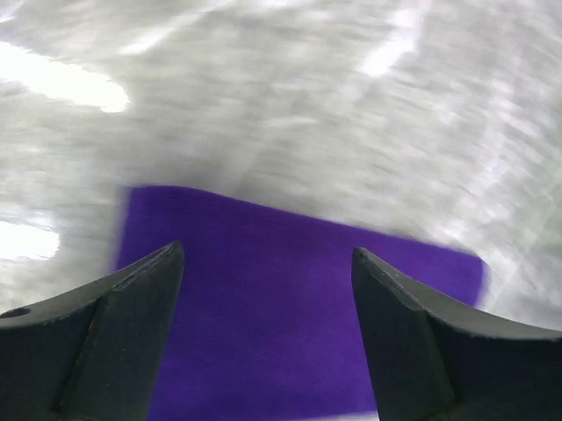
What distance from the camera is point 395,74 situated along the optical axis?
0.762 feet

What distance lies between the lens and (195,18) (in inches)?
6.81

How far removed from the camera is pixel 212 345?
0.213 m

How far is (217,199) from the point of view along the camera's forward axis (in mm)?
198

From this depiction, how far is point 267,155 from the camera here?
206 mm

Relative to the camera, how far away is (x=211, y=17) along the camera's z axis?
0.176 m

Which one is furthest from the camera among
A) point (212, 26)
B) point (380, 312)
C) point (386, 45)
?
point (386, 45)

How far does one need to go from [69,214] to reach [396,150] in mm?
209

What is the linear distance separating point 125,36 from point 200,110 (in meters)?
0.048

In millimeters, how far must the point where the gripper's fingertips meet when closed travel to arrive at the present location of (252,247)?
65

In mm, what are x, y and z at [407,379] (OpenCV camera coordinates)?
(31, 41, 83)

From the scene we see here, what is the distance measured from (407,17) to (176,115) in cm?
16.7

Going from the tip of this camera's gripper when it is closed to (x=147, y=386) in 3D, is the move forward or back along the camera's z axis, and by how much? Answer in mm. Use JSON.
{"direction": "back", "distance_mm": 38}

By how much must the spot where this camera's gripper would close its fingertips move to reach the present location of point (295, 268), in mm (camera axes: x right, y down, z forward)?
(16, 20, 81)

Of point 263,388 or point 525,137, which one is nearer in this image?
point 263,388

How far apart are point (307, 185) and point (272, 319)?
9.2 cm

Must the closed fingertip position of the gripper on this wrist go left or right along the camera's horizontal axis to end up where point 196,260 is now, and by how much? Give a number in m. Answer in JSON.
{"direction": "left", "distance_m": 0.043}

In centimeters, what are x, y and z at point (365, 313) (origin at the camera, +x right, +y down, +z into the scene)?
(3.1, 3.6, 12.4)

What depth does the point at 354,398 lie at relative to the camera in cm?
27.5

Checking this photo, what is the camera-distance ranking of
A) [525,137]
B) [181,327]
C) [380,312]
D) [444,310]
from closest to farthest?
1. [444,310]
2. [380,312]
3. [181,327]
4. [525,137]

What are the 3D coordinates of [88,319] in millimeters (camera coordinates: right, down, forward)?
(-43, 24, 77)

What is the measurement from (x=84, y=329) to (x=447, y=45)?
27.9 cm

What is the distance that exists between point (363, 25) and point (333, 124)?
0.064 meters

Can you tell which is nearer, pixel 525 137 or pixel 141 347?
pixel 141 347

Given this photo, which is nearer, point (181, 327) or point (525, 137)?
point (181, 327)

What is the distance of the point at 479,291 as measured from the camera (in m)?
0.322

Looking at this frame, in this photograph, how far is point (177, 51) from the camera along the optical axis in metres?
0.173
